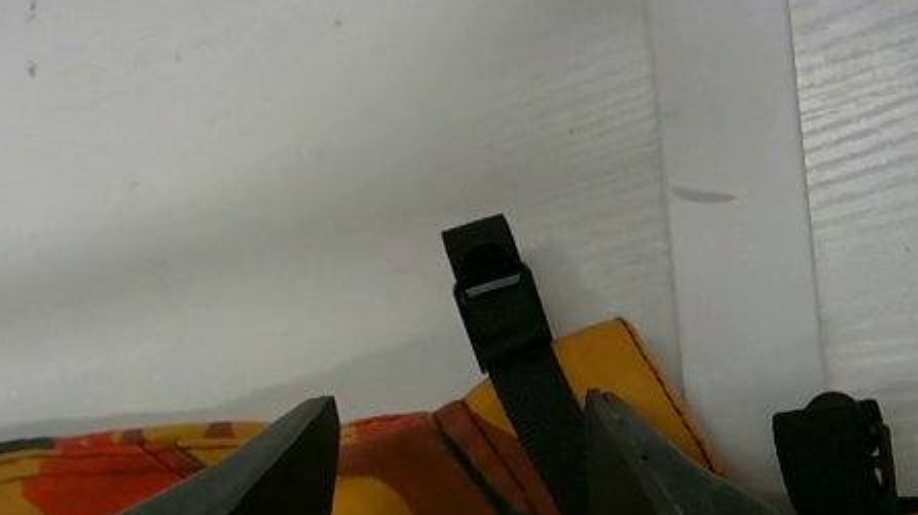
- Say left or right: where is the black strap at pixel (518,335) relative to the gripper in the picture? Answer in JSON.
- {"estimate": "right"}
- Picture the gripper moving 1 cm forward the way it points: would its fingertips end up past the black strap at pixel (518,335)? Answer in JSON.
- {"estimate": false}
